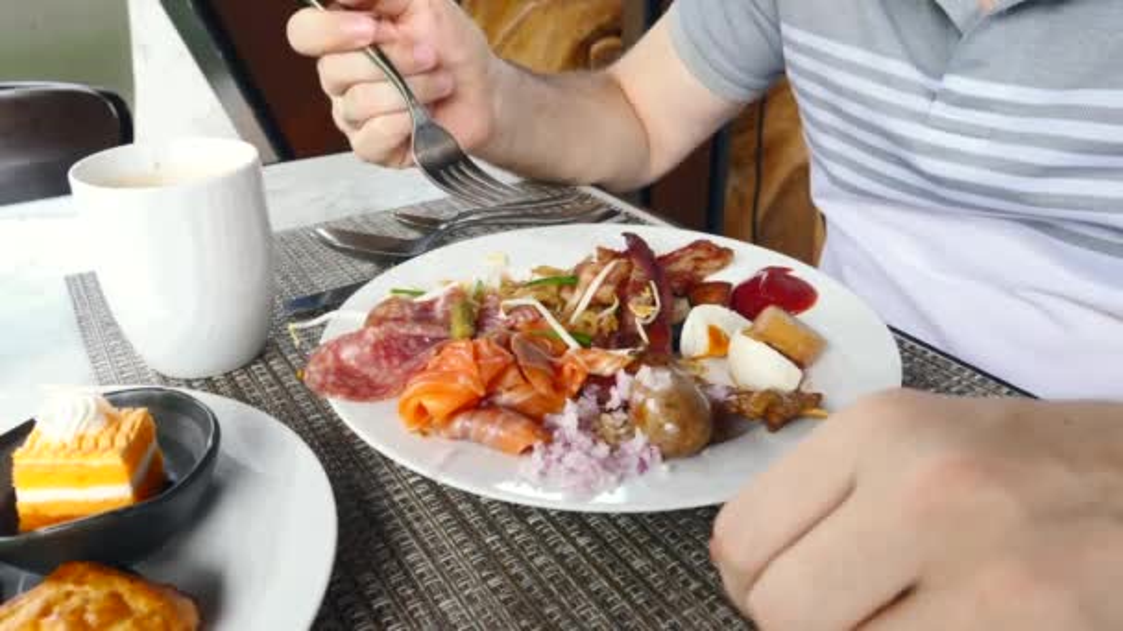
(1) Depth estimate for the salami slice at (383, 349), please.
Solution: Approximately 53.4 cm.
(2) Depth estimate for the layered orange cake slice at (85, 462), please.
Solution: Approximately 43.2 cm.
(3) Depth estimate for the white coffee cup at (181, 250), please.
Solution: Approximately 53.0 cm.
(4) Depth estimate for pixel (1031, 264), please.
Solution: Approximately 62.8 cm.
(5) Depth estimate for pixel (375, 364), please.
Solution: Approximately 52.8 cm.
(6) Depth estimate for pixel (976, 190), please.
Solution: Approximately 64.0 cm.
